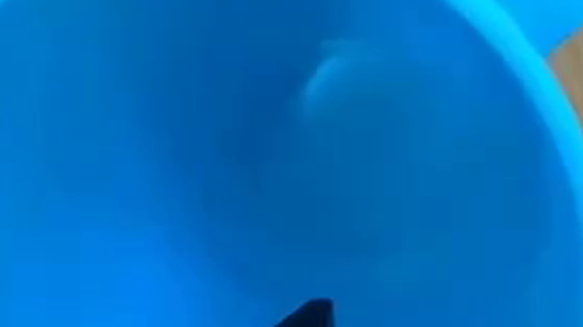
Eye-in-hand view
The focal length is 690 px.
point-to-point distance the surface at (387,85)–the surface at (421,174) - 0.8 inches.
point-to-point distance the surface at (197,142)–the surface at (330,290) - 1.7 inches.
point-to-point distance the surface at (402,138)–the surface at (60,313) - 3.1 inches.
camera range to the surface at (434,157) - 5.8 inches.
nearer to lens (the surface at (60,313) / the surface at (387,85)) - The surface at (60,313).
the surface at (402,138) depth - 5.9 inches.
